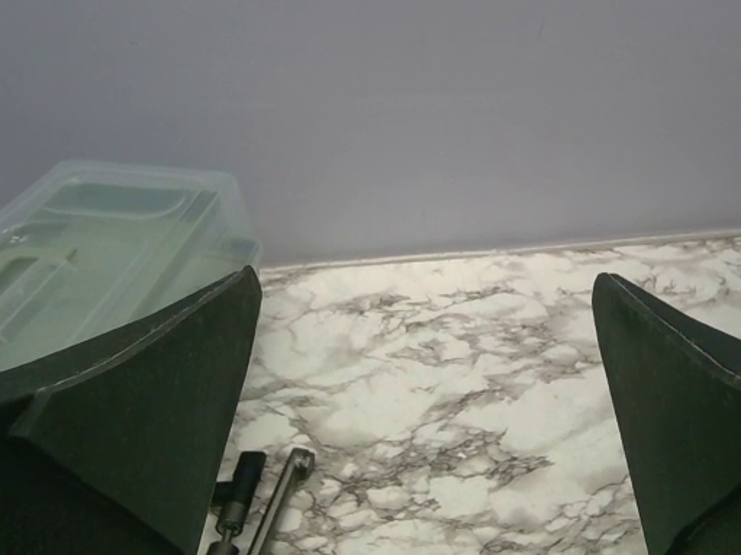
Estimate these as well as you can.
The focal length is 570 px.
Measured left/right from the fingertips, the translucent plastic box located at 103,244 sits 29 cm to the left.
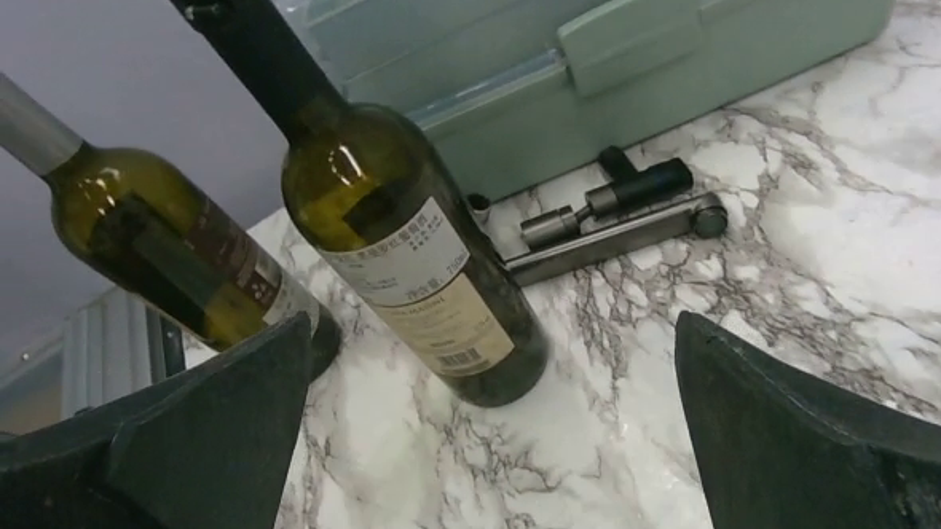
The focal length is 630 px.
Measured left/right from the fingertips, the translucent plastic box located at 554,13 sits 3 cm to the right.
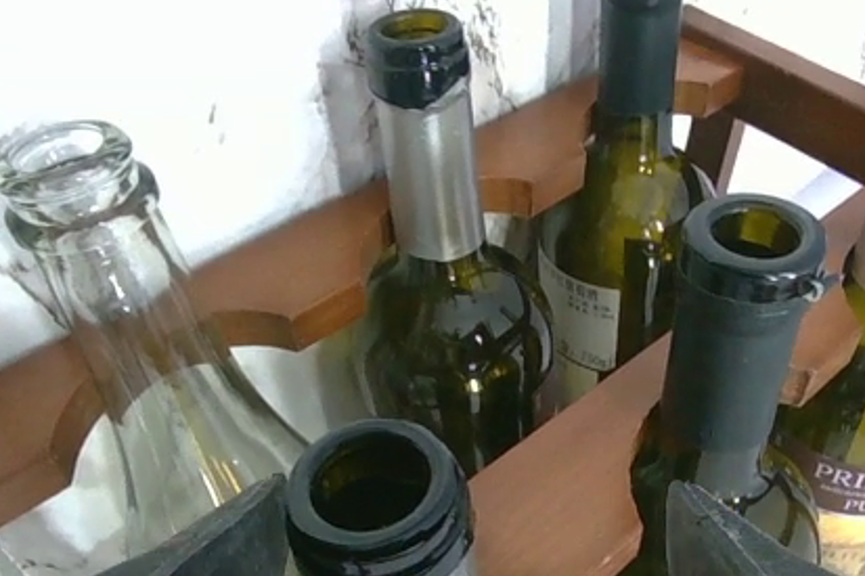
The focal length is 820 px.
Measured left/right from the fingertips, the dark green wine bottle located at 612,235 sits 5 cm to the right.
